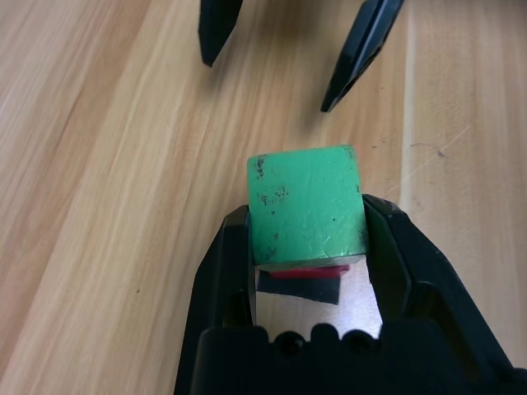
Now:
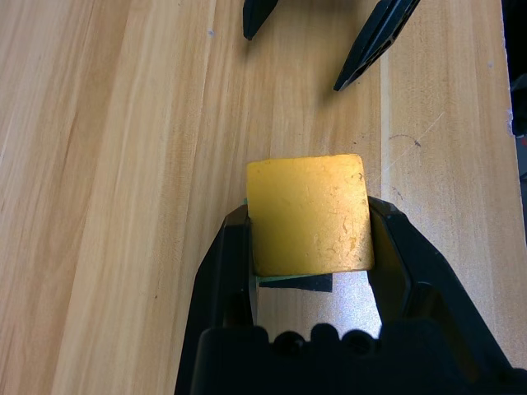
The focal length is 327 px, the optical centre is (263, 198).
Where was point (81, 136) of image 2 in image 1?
[82, 112]
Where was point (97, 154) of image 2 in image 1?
[97, 132]
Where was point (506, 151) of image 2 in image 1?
out of view
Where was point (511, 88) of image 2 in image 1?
out of view
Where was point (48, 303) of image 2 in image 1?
[14, 286]
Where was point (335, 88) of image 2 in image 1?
moved
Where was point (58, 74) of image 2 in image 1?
[70, 50]
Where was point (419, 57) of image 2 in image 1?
[445, 69]
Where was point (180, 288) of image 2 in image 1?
[167, 284]
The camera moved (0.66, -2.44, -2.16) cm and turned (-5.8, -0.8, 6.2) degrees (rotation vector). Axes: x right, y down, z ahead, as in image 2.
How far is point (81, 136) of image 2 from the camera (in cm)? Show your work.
Same point in image 1: (82, 112)
Lens distortion: small
Without the rotation = (82, 112) rotated by (5.8, 0.8, -6.2) degrees = (73, 97)
Shift in y = 97 − 136 = -39 px
Pixels from centre = 97 − 198 = -101 px
Depth = (focal length × move down − pixels from centre × move ahead) ÷ shift = (327 × (-2.44) − (-101) × (-2.16)) ÷ (-39) = (-797.88 − 218.16) ÷ (-39) = -1016.04 ÷ (-39) = 26.1 cm
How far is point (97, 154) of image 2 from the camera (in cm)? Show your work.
Same point in image 1: (97, 132)
Lens distortion: small
Without the rotation = (97, 132) rotated by (5.8, 0.8, -6.2) degrees = (91, 116)
Shift in y = 116 − 154 = -38 px
Pixels from centre = 116 − 198 = -82 px
Depth = (focal length × move down − pixels from centre × move ahead) ÷ shift = (327 × (-2.44) − (-82) × (-2.16)) ÷ (-38) = (-797.88 − 177.12) ÷ (-38) = -975 ÷ (-38) = 25.7 cm
